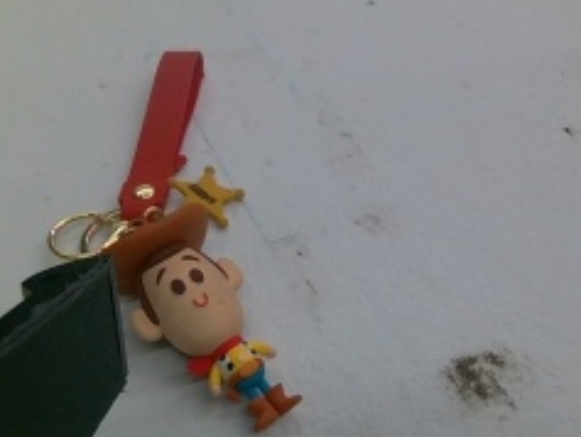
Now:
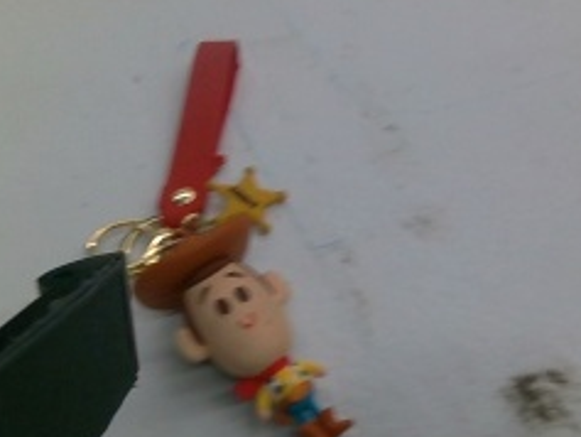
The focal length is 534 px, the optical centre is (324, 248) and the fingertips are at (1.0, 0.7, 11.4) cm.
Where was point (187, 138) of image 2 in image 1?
[149, 140]
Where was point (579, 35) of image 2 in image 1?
[523, 57]
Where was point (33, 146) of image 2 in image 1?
out of view
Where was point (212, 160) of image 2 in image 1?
[173, 160]
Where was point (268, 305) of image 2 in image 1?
[222, 287]
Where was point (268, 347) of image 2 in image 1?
[221, 326]
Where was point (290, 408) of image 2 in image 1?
[240, 384]
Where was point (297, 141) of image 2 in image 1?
[256, 144]
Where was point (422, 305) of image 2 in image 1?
[371, 294]
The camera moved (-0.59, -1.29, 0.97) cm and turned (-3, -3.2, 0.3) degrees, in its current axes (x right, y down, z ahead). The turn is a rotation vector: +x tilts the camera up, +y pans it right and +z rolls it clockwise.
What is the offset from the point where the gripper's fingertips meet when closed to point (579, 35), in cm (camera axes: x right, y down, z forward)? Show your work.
Match in image 1: (523, 57)
Lens distortion: small, but the parallax is too slight for a reliable depth
Depth ≈ 29.1 cm
Right of the camera ≈ 14.1 cm
Down from the camera ≈ -11.7 cm
Offset = (right, down, depth) - fingertips = (14.1, -11.7, 29.1) - (1.0, 0.7, 11.4) = (13.1, -12.4, 17.7) cm
Would closing now pinch that exact spot? no
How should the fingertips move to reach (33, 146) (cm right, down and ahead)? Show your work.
Match in image 1: out of view, so can't triangulate
Depth ≈ 21.8 cm
Right of the camera = (x - centre x) × depth / focal length = (33 - 324) × 21.8 / 534 = -11.9 cm
Down from the camera = (y - centre y) × depth / focal length = (146 - 248) × 21.8 / 534 = -4.2 cm
Offset = (right, down, depth) - fingertips = (-11.9, -4.2, 21.8) - (1.0, 0.7, 11.4) = (-12.9, -4.9, 10.4) cm
Would closing now pinch that exact spot? no
